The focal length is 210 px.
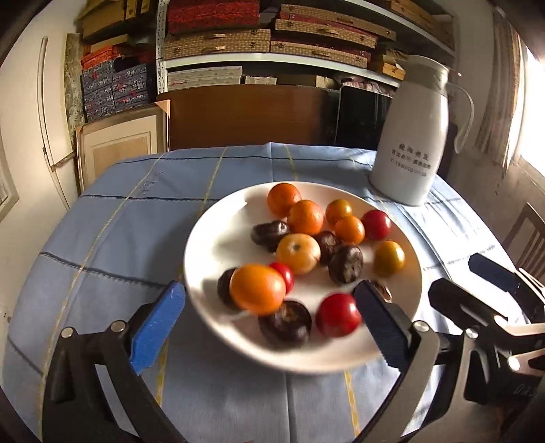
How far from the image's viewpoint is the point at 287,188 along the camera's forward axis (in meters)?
0.27

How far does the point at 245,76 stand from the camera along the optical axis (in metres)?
0.90

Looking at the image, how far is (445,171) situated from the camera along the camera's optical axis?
1047 mm

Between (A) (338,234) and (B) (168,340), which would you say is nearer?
(B) (168,340)

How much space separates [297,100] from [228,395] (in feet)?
3.75

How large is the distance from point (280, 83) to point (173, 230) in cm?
104.9

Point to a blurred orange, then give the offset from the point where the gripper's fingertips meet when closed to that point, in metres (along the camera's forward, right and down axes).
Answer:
(257,290), offset (0.008, -0.008, 0.010)

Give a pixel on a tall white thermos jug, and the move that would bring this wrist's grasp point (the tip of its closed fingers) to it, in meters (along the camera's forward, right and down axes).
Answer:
(409, 150), offset (0.169, 0.252, -0.168)

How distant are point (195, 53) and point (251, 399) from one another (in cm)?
119.6

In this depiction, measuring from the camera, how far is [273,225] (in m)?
0.22

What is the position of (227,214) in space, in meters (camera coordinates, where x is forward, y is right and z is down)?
(0.261, -0.053, -0.013)

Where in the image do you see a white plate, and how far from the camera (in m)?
(218,239), 0.239 m

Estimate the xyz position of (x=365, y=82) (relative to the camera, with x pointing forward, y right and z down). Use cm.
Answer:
(91.7, 55.8, -82.0)

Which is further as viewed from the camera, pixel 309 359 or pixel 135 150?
pixel 135 150

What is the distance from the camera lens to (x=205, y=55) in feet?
2.45

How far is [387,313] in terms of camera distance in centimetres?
7.6

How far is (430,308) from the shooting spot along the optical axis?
0.18 m

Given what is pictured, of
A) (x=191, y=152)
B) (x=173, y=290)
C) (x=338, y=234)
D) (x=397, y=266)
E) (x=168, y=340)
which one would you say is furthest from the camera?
(x=191, y=152)

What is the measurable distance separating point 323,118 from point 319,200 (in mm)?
911

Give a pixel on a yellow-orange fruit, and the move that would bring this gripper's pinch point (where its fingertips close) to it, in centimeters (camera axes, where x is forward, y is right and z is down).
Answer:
[390,258], offset (6.6, 13.0, 0.2)

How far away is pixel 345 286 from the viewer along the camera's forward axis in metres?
0.20
